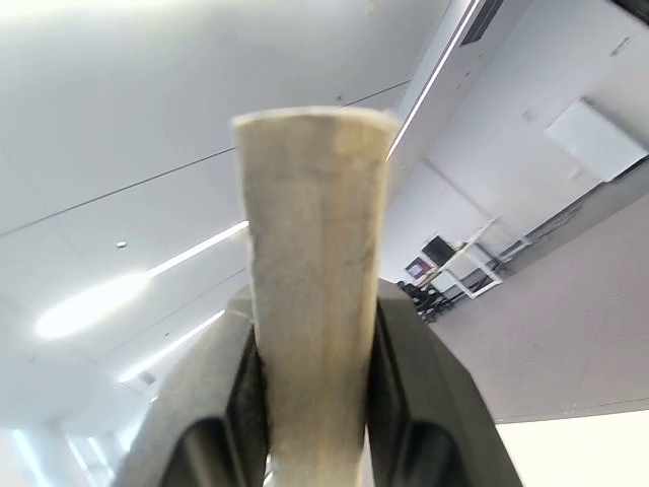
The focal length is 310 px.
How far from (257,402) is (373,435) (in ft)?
0.090

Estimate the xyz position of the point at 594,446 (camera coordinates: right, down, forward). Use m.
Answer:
(0.353, 0.241, 0.392)

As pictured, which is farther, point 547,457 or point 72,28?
point 72,28

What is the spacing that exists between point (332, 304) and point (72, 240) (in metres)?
2.425

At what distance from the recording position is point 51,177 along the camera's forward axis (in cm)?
160.5

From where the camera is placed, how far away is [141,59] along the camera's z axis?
1522 mm

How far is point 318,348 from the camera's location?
0.212 ft

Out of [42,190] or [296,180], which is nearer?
[296,180]

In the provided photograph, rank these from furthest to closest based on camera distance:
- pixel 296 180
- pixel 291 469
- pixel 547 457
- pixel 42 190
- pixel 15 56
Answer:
pixel 42 190
pixel 15 56
pixel 547 457
pixel 291 469
pixel 296 180

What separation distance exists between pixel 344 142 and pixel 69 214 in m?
2.299

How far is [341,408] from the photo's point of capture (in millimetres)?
70

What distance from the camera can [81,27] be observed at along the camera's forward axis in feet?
4.191

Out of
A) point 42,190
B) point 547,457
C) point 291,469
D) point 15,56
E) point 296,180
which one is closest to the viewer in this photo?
point 296,180

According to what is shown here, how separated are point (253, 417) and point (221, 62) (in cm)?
220.3

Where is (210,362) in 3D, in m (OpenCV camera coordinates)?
(-0.022, 0.020, 0.060)

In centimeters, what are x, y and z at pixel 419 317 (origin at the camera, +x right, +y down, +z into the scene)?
(2.3, 1.3, 7.2)

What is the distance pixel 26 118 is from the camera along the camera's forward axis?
1361mm

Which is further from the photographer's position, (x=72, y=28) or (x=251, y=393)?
(x=72, y=28)

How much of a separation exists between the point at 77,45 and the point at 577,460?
2055mm

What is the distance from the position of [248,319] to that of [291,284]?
0.055ft

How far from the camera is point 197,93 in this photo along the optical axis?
1845mm

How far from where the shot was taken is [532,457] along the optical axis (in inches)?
18.27

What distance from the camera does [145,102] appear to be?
1.674 metres
